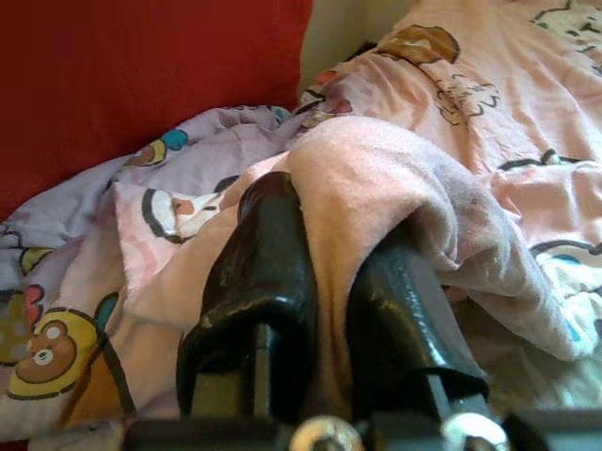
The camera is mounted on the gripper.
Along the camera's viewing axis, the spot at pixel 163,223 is 35 centimeters out.
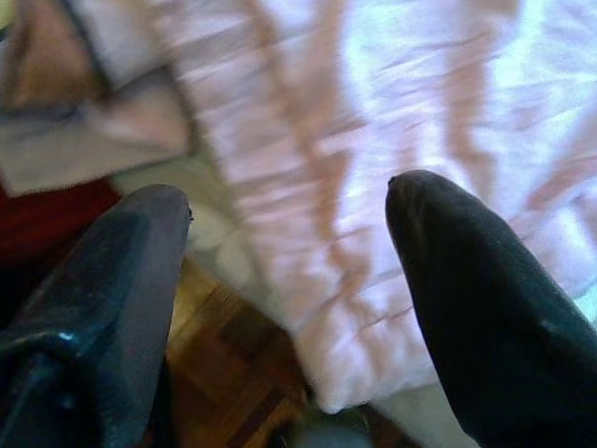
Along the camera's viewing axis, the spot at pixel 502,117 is 25 centimeters out.
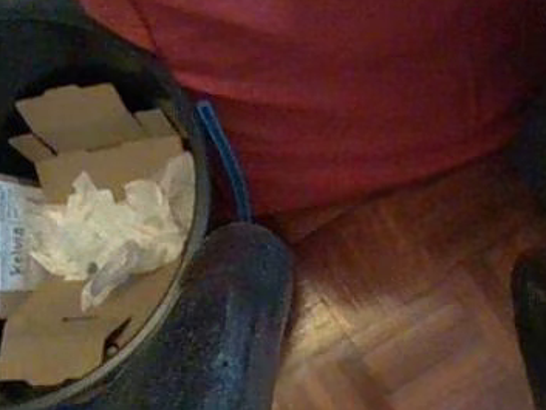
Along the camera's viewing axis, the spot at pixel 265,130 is 53 centimeters out.
